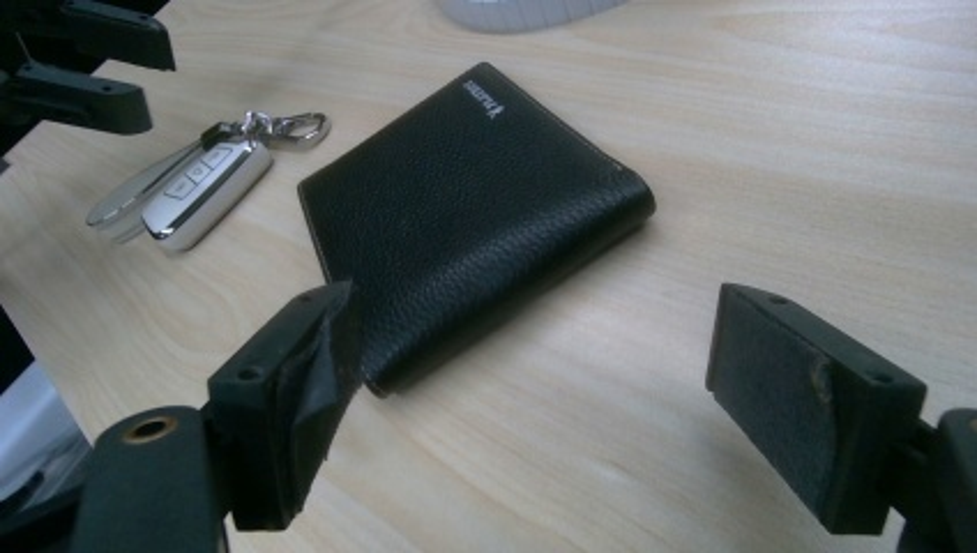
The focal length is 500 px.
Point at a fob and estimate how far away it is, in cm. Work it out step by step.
Location: (215, 178)
Edge pixels: (154, 236), (250, 140)
Size in pixels = √((250 - 154)² + (236 - 140)²) = 136 px
Real size ≈ 6.3 cm
Depth = focal length × real size / size in pixels = 500 × 6.3 / 136 = 23.2 cm
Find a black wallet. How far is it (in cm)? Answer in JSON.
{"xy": [475, 199], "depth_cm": 16.4}
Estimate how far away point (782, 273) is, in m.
0.132
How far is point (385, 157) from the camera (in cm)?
19.4
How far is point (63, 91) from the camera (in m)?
0.199
